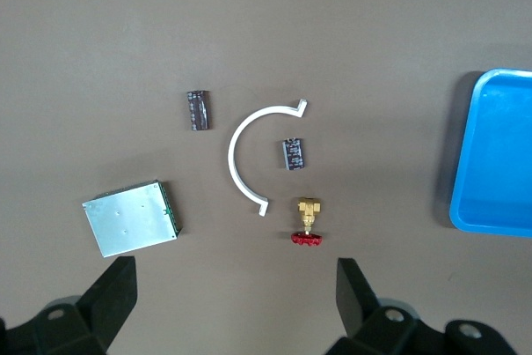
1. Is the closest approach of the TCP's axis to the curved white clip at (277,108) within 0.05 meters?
no
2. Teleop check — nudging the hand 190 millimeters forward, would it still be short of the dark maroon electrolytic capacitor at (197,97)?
yes
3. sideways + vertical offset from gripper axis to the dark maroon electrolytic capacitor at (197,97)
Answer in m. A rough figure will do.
left 0.08 meters, up 0.11 meters
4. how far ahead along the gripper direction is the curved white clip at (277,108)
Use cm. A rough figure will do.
roughly 37 centimeters
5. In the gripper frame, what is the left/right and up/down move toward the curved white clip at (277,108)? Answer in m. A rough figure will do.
right 0.04 meters, up 0.09 meters
